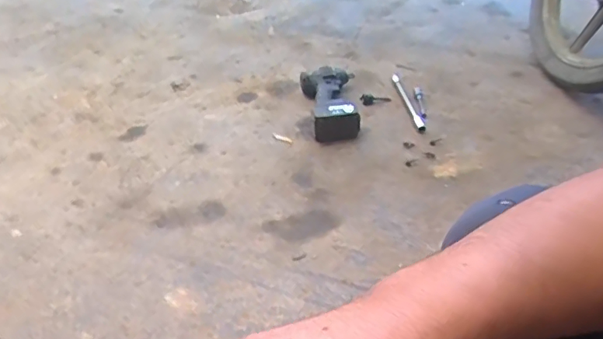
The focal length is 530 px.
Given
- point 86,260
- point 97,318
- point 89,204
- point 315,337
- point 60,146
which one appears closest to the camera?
point 315,337

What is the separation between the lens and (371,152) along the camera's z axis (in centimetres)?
127.2

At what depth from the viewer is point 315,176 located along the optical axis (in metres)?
1.217

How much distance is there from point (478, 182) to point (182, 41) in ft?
3.417

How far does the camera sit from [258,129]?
4.454 feet

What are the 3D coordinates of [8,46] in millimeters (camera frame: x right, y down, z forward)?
(-953, -400, 1722)

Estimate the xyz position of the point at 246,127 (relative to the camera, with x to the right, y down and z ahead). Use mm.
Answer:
(-141, -109, 1368)

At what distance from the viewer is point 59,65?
1.615 m

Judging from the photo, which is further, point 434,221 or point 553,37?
point 553,37

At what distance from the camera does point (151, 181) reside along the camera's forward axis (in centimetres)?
122.3

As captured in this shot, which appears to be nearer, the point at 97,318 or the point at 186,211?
the point at 97,318

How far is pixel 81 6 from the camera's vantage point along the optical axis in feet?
6.391

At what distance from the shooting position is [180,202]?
1164 millimetres

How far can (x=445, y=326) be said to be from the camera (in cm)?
25.2

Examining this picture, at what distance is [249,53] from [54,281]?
36.11 inches

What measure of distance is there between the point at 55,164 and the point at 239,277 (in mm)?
586

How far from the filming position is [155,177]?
123.6cm

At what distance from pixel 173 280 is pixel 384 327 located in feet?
2.690

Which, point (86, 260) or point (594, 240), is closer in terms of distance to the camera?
point (594, 240)

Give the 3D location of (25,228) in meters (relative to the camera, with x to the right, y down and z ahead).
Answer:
(-0.579, 0.125, 1.112)

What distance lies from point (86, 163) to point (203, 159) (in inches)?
10.98

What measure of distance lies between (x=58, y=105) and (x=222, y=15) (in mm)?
667

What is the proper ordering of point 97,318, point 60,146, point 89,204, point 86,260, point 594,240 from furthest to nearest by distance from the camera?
point 60,146
point 89,204
point 86,260
point 97,318
point 594,240
